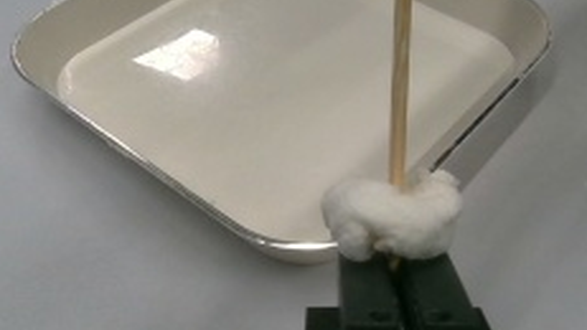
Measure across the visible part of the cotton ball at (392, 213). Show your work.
Actual size: about 1.1 cm
Opposite edges: (390, 186), (397, 255)
Apparent size = sqrt((397 - 390)^2 + (255 - 186)^2) = 69 px
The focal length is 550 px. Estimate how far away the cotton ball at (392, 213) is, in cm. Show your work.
Depth = focal length * actual size / apparent size = 550 * 1.1 / 69 = 8.8 cm
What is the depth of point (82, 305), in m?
0.151
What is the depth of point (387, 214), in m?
0.082
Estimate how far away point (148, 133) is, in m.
0.186
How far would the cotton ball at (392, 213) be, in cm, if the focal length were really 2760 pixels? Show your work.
Depth = focal length * actual size / apparent size = 2760 * 1.1 / 69 = 44.0 cm
